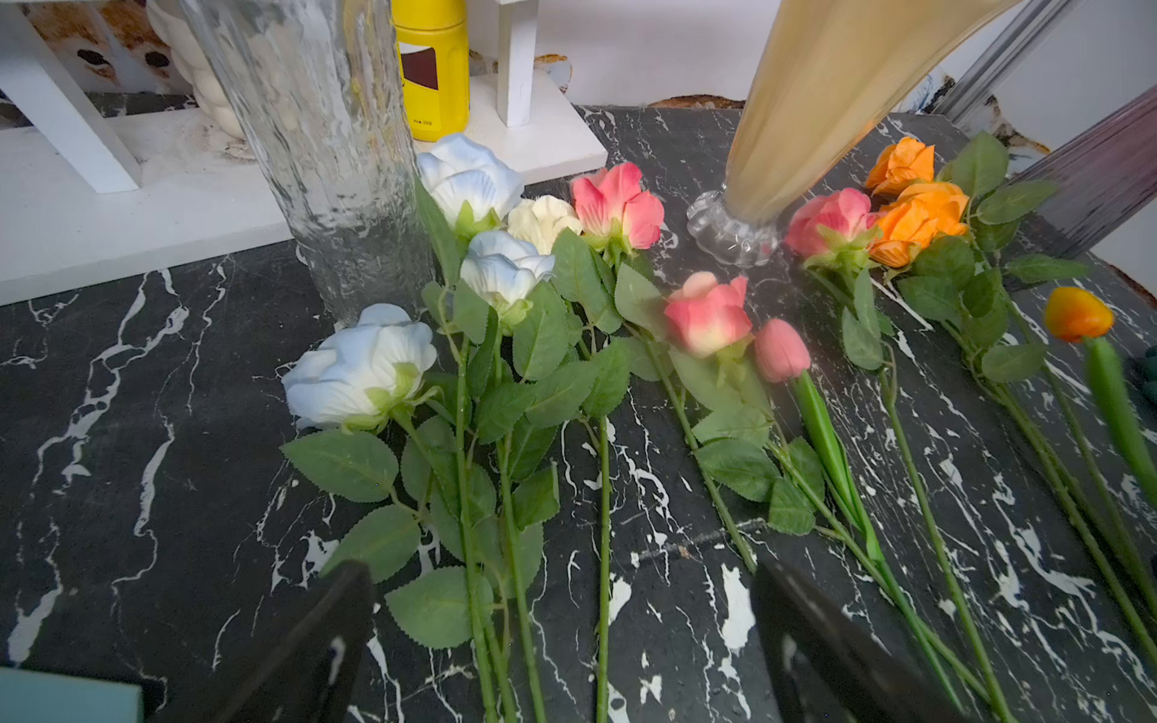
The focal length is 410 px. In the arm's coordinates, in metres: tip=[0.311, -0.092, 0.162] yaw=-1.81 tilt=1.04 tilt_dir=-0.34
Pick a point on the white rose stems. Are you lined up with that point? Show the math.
White rose stems: at (501, 564)
Where the gripper would land if it went straight down: (516, 607)
Gap right in the picture ≈ -0.010 m
Gap up in the picture ≈ 0.020 m
Picture right, in the arm's axes = (cos(yaw), sin(yaw)) = (cos(-1.81), sin(-1.81)) = (-0.237, -0.972)
Picture up, in the arm's axes = (-sin(yaw), cos(yaw)) = (0.972, -0.237)
Move = gap right × picture right + gap up × picture up = -0.010 × (-0.237, -0.972) + 0.020 × (0.972, -0.237) = (0.022, 0.005) m
Target = tip + move = (0.311, -0.092) + (0.022, 0.005) = (0.333, -0.087) m
Distance to move = √(0.022² + 0.005²) = 0.023 m
Lined up (within 0.02 m)? 0.023 ≥ 0.02, so no
